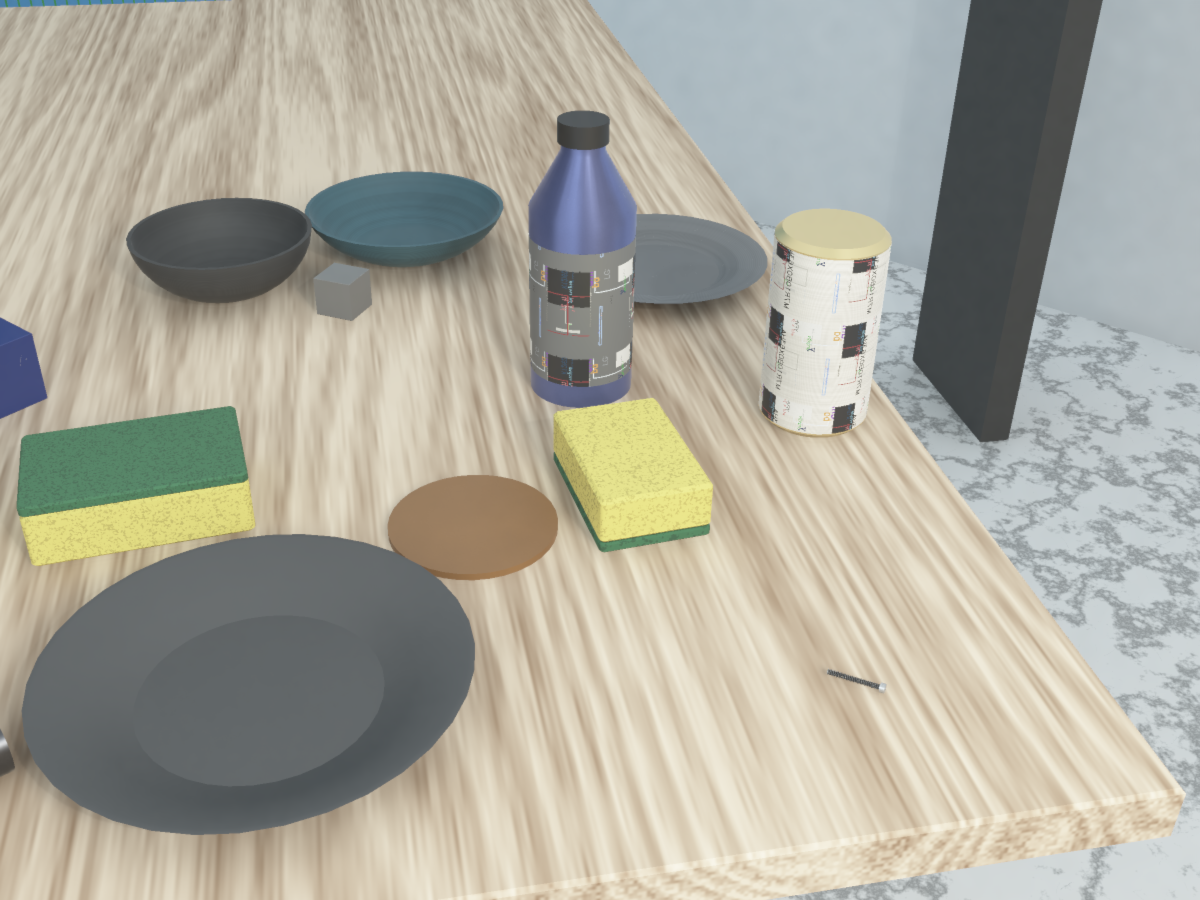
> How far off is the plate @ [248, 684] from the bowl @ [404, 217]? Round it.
Best guess: 0.54 m.
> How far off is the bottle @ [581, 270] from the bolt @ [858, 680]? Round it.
Best guess: 0.29 m.
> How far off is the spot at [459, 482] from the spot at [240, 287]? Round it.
Best guess: 0.26 m.
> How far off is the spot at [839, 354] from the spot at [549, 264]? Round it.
Best guess: 0.18 m.
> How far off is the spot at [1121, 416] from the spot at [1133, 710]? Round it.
Best guess: 0.89 m.
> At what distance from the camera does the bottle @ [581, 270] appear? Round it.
I'd say 0.77 m.
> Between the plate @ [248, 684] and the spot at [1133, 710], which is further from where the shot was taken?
My answer is the spot at [1133, 710].
